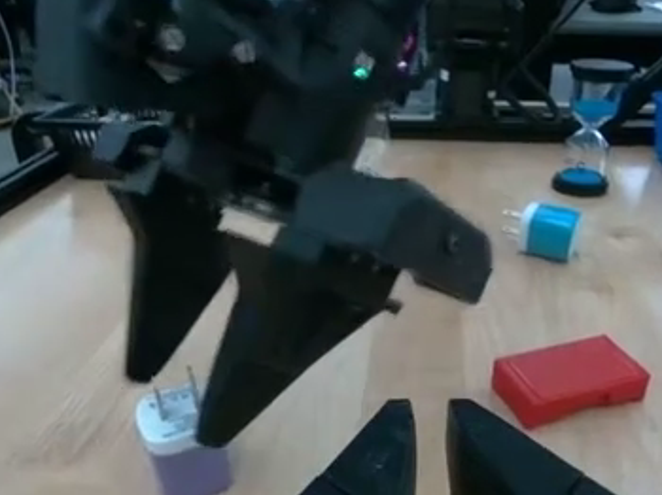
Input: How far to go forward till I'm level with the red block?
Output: That'd be 14.5 cm.
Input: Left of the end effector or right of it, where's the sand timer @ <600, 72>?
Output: Right!
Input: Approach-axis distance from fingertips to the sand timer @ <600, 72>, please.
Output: Something like 39.6 cm.
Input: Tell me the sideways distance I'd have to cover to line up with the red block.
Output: Just about 7.3 cm to the right.
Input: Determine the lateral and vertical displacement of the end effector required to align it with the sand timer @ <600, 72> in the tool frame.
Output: Move the gripper 16.3 cm to the right and 6.9 cm up.
